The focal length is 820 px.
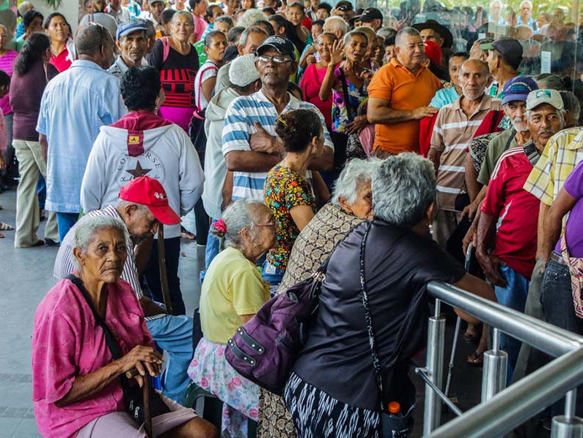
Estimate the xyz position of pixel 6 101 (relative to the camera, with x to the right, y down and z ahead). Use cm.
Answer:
(-327, -134, 934)

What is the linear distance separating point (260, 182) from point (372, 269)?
2279 millimetres

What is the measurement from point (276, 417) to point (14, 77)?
5.80 metres

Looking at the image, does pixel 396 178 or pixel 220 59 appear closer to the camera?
pixel 396 178

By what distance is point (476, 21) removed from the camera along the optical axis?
871 cm

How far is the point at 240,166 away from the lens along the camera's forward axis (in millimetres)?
4780

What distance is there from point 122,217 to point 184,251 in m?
3.58

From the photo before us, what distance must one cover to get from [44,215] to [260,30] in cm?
365

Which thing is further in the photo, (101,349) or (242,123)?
(242,123)

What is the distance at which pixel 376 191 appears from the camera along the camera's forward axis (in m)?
2.80

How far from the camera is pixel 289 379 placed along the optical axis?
301cm

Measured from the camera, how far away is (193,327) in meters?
4.13

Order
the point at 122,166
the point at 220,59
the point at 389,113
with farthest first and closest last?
the point at 220,59 → the point at 389,113 → the point at 122,166

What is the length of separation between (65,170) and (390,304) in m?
3.98

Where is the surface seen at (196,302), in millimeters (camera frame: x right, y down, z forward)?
(-728, 639, 6240)

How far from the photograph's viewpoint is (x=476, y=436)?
1.55 meters

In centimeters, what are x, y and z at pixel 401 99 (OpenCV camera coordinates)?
(82, -89, 608)

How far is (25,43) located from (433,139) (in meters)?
4.45

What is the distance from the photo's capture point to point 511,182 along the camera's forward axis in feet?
14.7

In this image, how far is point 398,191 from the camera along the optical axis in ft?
8.99

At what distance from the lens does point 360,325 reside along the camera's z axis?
2.74 meters

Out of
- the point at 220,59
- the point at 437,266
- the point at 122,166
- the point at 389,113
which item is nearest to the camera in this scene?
the point at 437,266
